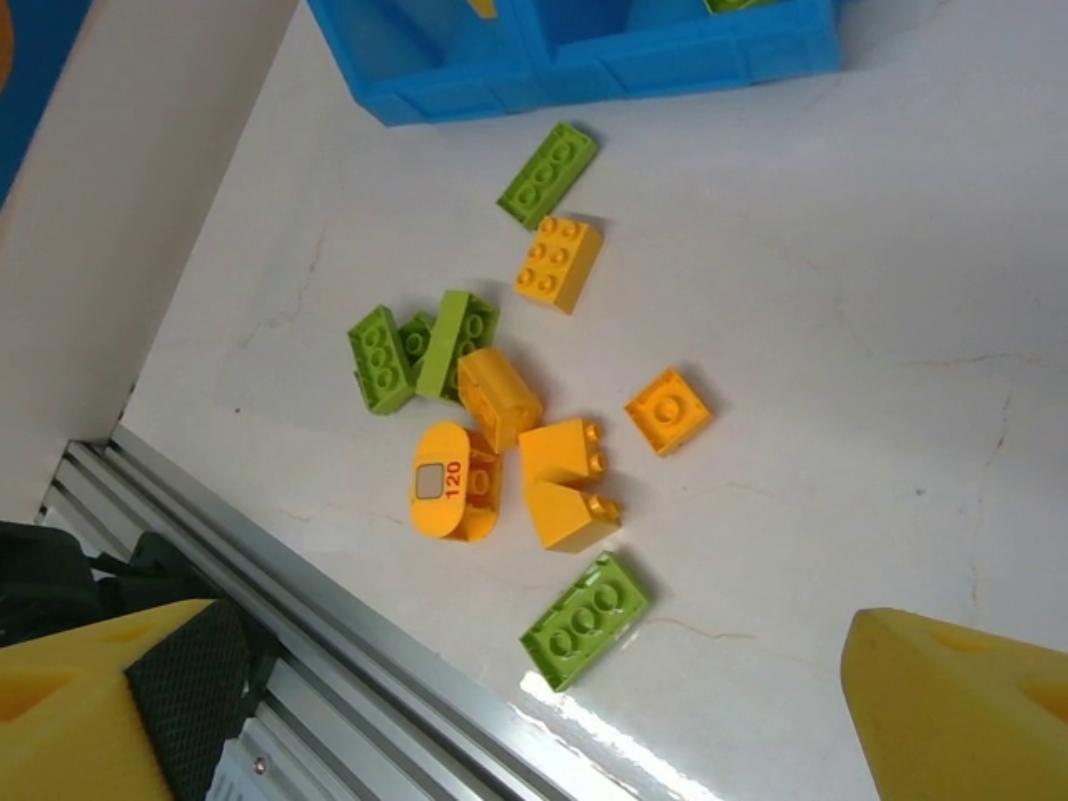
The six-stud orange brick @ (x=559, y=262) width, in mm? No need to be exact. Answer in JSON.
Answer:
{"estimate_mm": 37}
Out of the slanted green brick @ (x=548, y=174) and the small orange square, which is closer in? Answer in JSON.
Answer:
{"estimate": "small orange square"}
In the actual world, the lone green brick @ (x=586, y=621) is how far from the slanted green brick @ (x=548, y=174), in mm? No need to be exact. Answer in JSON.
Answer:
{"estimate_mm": 258}
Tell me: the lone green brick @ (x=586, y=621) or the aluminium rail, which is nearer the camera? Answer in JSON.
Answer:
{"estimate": "lone green brick"}
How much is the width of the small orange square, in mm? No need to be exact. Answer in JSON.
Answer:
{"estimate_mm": 33}
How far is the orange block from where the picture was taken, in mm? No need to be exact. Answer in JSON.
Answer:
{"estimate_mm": 344}
